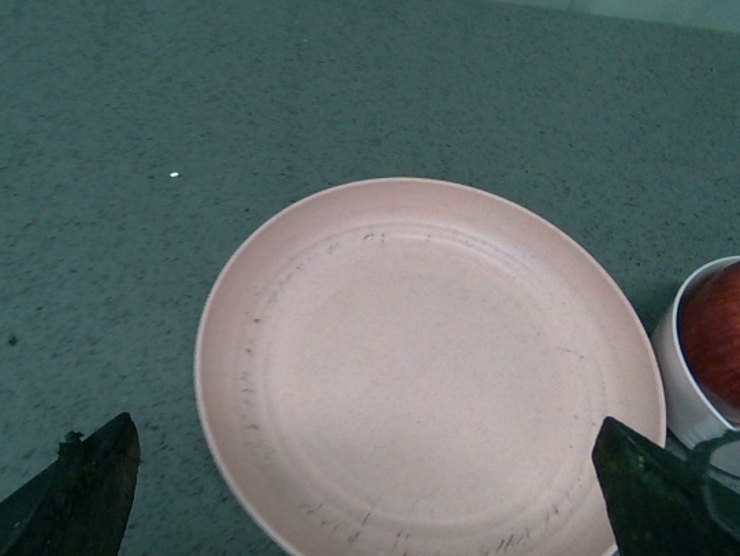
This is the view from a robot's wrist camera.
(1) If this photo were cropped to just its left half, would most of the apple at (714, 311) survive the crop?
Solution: no
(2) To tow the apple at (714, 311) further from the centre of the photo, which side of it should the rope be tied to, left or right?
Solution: right
